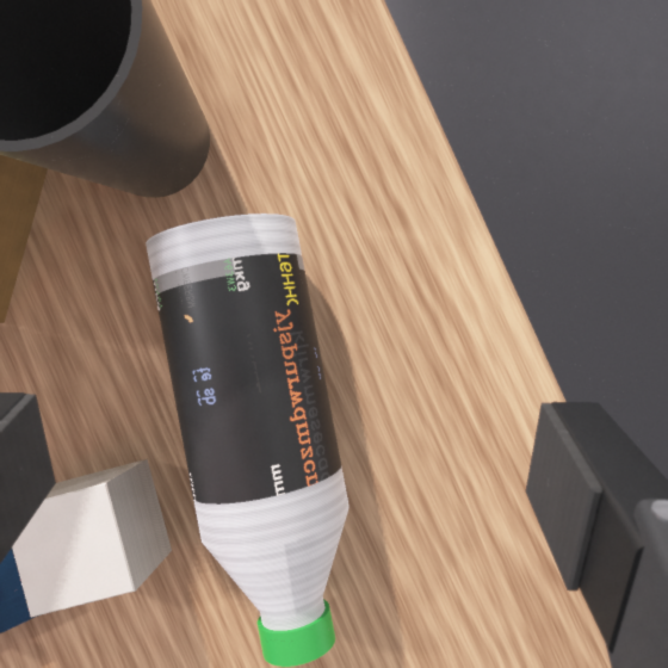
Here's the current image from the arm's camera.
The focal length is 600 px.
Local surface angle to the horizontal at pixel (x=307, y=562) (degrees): 42
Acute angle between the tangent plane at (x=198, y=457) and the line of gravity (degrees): 50
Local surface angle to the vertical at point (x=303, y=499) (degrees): 56
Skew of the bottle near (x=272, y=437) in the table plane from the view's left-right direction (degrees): 79
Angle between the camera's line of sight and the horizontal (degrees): 86
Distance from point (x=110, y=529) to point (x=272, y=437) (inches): 3.1
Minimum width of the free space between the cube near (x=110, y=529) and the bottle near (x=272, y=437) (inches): 1.1
